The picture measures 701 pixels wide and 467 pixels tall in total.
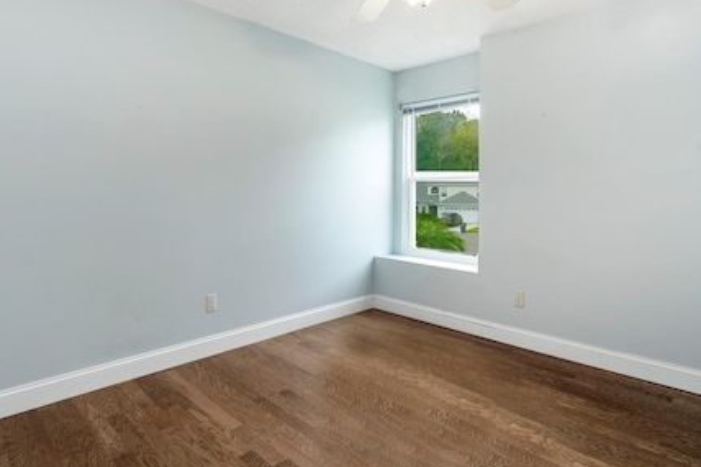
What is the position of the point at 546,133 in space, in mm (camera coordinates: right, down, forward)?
(1424, -739, 2871)

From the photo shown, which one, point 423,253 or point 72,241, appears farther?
point 423,253

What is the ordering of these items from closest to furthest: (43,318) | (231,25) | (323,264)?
1. (43,318)
2. (231,25)
3. (323,264)

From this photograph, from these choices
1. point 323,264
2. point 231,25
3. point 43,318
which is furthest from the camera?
point 323,264

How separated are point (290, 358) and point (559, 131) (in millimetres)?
2466

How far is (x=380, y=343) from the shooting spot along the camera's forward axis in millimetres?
3155

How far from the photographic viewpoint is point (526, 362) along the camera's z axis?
283cm

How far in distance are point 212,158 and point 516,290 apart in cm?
245

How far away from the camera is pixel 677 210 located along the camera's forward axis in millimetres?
2402

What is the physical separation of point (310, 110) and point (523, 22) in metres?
1.76

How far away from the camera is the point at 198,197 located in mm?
2748

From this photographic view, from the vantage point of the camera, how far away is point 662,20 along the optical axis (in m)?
2.33

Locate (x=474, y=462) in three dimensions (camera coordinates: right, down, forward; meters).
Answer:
(0.53, 0.97, 1.83)

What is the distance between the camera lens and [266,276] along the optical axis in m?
3.18

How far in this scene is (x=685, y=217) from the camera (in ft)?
7.81

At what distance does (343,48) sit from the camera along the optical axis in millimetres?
3368

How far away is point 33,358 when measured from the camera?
219cm

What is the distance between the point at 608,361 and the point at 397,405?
149 cm

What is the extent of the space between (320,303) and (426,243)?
1.27 meters

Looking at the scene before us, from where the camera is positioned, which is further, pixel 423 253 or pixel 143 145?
pixel 423 253

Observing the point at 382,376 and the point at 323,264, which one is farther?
the point at 323,264

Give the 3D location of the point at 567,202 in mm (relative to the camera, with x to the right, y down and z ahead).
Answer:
(1524, -232, 2819)

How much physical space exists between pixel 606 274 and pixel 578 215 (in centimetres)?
42
